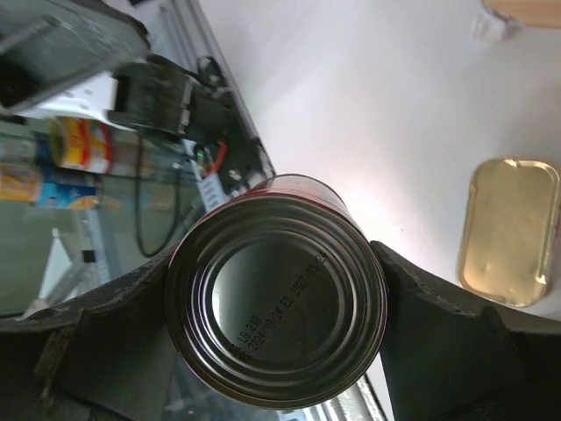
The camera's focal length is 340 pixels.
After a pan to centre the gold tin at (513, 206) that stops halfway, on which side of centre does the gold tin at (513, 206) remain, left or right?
right
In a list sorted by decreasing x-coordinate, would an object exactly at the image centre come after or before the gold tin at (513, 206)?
after
